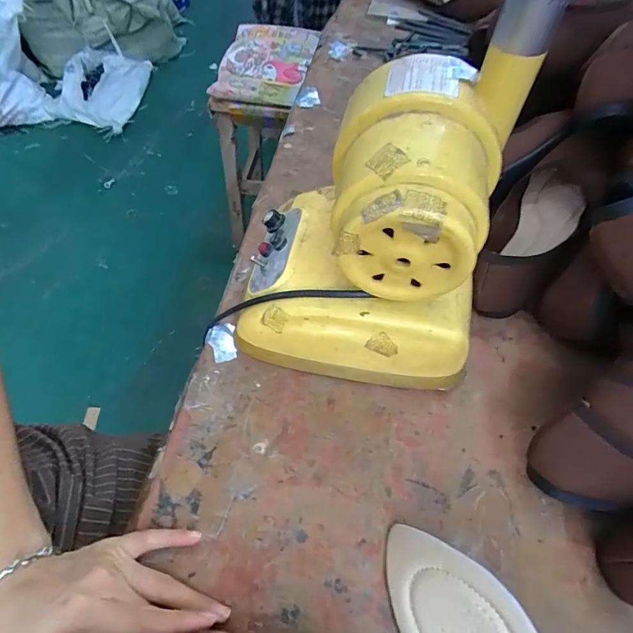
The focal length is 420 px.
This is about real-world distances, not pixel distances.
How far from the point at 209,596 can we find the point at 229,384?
0.16m

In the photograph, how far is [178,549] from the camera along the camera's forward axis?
1.032 feet

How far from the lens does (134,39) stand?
215.7cm

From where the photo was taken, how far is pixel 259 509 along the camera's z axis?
0.33 m

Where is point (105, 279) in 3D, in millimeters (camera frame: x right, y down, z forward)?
(-665, -118, 1334)

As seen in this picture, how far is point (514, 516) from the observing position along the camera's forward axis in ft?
1.10

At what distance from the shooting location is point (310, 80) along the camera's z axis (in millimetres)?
658

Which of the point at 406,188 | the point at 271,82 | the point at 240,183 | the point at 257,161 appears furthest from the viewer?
the point at 257,161

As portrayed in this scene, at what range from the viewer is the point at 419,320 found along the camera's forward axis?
333mm

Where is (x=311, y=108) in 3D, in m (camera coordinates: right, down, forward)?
(-0.008, -0.309, 0.630)

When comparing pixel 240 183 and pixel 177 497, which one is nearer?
pixel 177 497

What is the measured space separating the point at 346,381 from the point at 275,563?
0.16 metres

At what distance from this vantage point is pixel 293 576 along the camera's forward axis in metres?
0.31

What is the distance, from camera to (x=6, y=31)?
1527 mm

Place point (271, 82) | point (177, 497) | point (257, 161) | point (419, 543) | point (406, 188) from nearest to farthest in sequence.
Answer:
1. point (406, 188)
2. point (419, 543)
3. point (177, 497)
4. point (271, 82)
5. point (257, 161)

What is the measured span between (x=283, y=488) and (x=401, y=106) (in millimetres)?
296

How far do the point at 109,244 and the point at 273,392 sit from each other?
1329 millimetres

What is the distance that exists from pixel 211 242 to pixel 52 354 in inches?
22.53

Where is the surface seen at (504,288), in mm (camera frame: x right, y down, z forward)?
(174, -26, 392)

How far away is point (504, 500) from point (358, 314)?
190mm

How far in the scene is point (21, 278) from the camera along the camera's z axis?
50.27 inches

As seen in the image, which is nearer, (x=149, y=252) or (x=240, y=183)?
(x=240, y=183)

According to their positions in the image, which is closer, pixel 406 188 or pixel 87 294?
pixel 406 188
